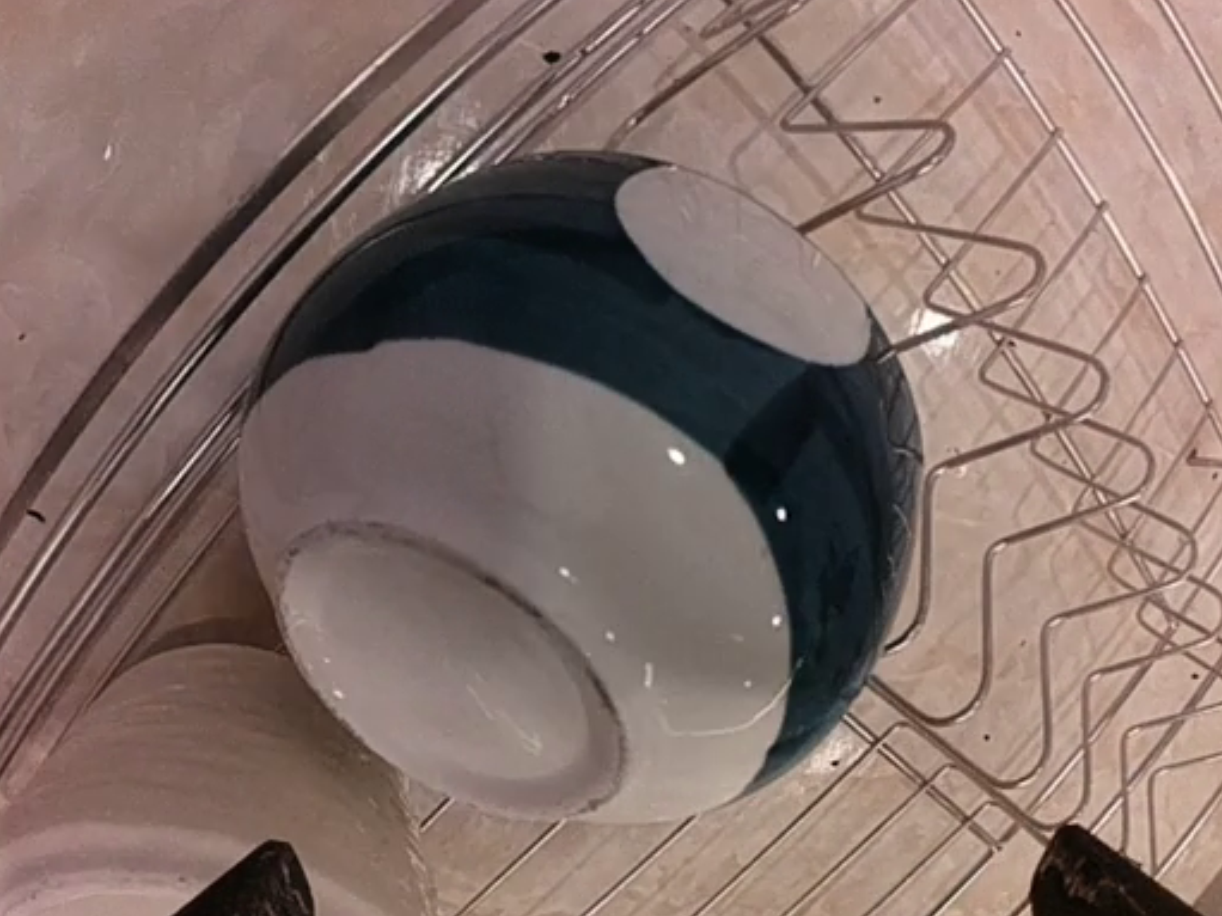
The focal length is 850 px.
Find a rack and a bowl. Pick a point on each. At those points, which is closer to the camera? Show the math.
Rack: at (1091, 668), depth: about 30.4 cm
Bowl: at (579, 453), depth: about 9.1 cm
Comparison: 9.1 < 30.4
Closer: bowl
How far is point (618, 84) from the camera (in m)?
0.207
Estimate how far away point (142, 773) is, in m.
0.117
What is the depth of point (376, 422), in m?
0.095
